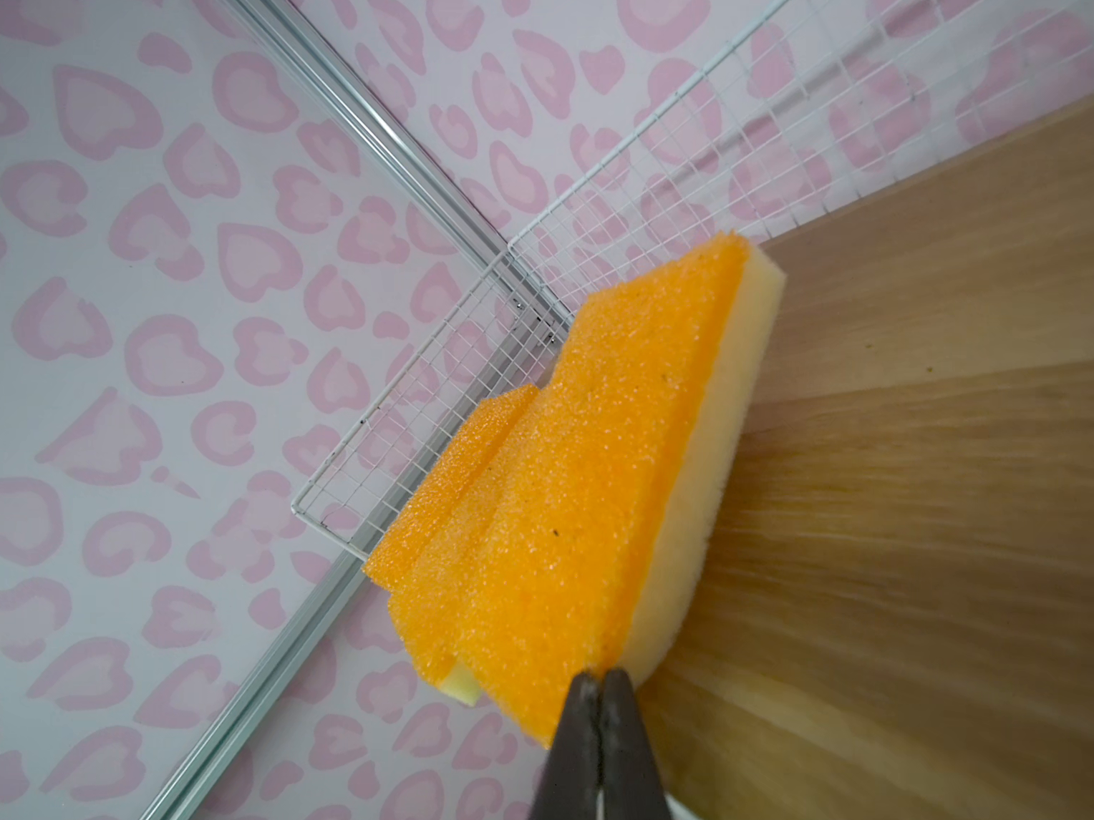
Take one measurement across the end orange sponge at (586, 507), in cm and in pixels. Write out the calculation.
True size ≈ 14.4 cm
Endpoints: (455, 692), (765, 257)
Size in the image = √((765 − 455)² + (692 − 257)²) = 534 px
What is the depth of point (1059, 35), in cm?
21.9
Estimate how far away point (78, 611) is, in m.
0.417
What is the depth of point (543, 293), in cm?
60.5
